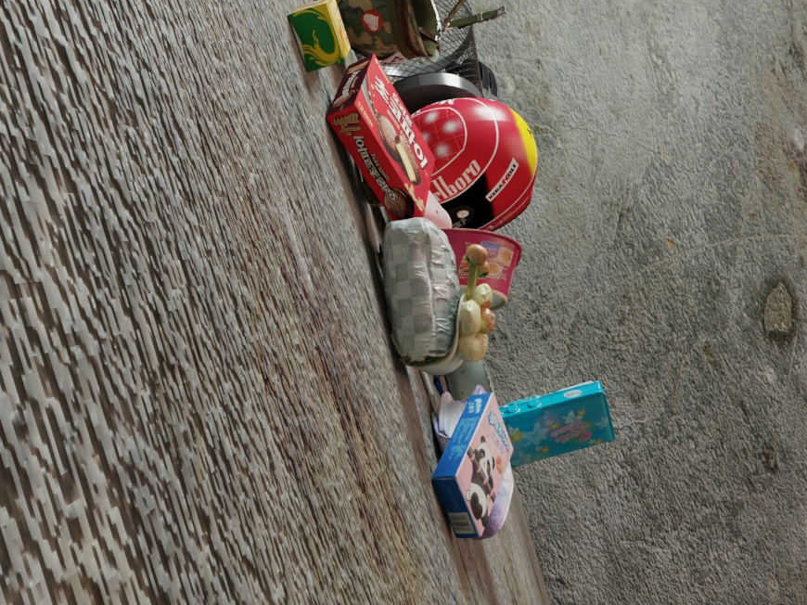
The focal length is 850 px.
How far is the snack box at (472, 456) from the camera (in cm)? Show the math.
Edges: (477, 391), (476, 538)
Actual span parallel to the image plane ≈ 16.9 cm
Span in the image = √((477 − 476)² + (538 − 391)²) = 147 px
Distance = focal length × actual span / span in the image = 850 × 16.9 / 147 = 97.7 cm
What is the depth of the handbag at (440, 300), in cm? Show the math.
Edges: (430, 220), (430, 373)
Actual span parallel to the image plane ≈ 16.8 cm
Span in the image = 373 − 220 = 153 px
Distance = focal length × actual span / span in the image = 850 × 16.8 / 153 = 93.3 cm
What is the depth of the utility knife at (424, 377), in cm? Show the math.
Edges: (382, 262), (444, 390)
Actual span parallel to the image plane ≈ 17.7 cm
Span in the image = √((444 − 382)² + (390 − 262)²) = 142 px
Distance = focal length × actual span / span in the image = 850 × 17.7 / 142 = 106.0 cm
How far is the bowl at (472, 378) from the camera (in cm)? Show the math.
Edges: (447, 386), (490, 375)
Actual span parallel to the image plane ≈ 7.8 cm
Span in the image = √((490 − 447)² + (386 − 375)²) = 44 px
Distance = focal length × actual span / span in the image = 850 × 7.8 / 44 = 150.7 cm
